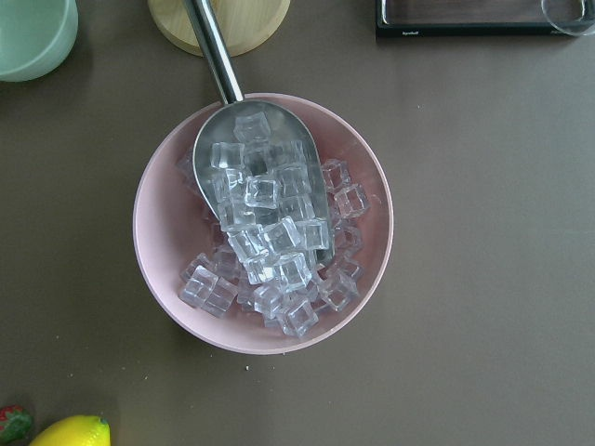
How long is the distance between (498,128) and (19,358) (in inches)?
20.55

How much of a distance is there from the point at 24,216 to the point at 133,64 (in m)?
0.19

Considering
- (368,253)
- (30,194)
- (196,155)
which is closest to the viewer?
(196,155)

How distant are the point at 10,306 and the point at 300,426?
0.31m

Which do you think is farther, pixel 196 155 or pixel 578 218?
pixel 578 218

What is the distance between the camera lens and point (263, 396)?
408 millimetres

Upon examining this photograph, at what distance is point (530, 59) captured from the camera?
0.43 metres

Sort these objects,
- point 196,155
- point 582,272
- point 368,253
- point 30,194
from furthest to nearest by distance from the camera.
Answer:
point 30,194
point 582,272
point 368,253
point 196,155

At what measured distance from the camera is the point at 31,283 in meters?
0.43

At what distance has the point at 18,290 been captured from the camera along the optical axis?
42.7 cm

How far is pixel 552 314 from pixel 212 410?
0.33 meters

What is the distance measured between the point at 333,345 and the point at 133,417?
0.20 m

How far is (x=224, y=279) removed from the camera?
0.36m

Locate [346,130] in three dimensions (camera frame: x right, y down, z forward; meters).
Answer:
(0.037, -0.071, 0.337)

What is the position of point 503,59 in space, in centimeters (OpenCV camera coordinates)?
(20.5, -16.2, 43.0)

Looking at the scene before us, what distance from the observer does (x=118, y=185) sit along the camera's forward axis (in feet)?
1.42

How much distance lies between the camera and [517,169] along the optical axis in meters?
0.42

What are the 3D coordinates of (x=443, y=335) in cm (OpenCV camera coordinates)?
(13.7, 10.8, 40.6)

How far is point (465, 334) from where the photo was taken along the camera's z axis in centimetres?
40.5

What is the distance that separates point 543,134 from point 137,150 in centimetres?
40.4

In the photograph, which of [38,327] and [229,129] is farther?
[38,327]

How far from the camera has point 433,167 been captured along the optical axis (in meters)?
0.42

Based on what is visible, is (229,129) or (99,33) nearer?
(229,129)
